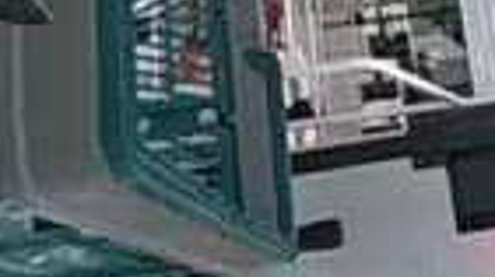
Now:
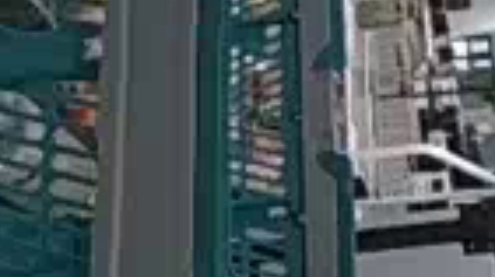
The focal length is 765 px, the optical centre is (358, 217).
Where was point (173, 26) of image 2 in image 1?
out of view
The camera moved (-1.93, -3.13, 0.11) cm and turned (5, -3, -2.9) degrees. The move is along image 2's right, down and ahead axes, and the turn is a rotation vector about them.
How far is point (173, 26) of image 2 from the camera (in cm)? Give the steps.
Match in image 1: out of view, so can't triangulate
Depth by eye ≈ 35.4 cm
